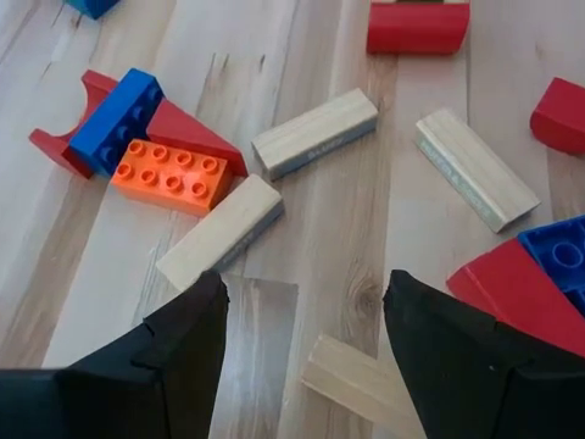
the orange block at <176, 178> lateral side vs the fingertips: left
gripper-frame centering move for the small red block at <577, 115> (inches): right by 6.3, up by 1.5
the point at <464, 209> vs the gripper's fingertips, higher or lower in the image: higher
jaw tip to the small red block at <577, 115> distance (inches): 8.1
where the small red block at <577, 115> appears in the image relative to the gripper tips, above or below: above
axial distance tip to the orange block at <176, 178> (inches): 4.9
